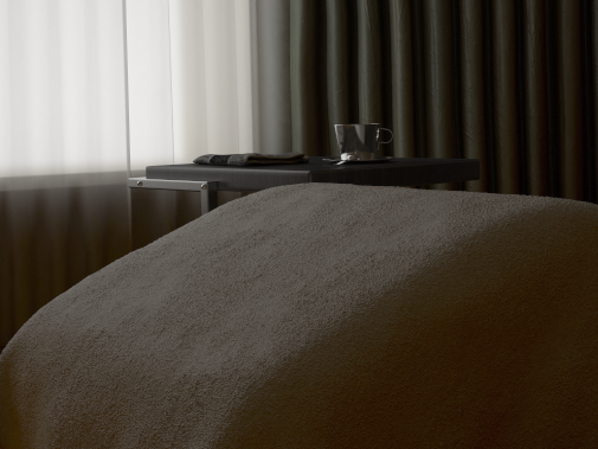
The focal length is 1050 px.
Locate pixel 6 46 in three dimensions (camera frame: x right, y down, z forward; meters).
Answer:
(-0.76, -0.46, 2.68)

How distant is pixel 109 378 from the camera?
46.8 inches

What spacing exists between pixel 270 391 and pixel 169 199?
1983mm

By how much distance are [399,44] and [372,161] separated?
3.15 ft

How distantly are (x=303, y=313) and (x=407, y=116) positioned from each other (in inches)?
76.9

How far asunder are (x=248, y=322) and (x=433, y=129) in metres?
1.96

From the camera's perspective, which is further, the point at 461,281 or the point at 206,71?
the point at 206,71

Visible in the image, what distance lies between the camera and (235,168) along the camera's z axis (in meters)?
2.04

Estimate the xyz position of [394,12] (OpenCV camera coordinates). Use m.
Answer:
(0.28, -0.61, 2.98)

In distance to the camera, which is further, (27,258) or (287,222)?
(27,258)

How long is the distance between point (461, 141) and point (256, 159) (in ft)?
3.55

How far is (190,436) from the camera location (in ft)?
3.37

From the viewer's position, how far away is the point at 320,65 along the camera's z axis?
3.13 meters

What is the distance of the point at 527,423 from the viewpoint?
1.16 meters

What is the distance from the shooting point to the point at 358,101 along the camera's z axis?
311 cm

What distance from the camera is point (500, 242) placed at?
3.79 feet

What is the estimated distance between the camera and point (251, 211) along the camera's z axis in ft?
4.92

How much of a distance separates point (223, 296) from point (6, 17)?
1.71 metres

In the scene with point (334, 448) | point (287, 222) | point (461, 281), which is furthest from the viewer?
point (287, 222)

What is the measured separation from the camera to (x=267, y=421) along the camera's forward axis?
99 cm

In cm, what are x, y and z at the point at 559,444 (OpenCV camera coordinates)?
(28, 24, 117)

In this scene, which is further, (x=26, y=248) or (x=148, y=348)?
(x=26, y=248)

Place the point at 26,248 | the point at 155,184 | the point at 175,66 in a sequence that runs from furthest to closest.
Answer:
the point at 175,66, the point at 26,248, the point at 155,184
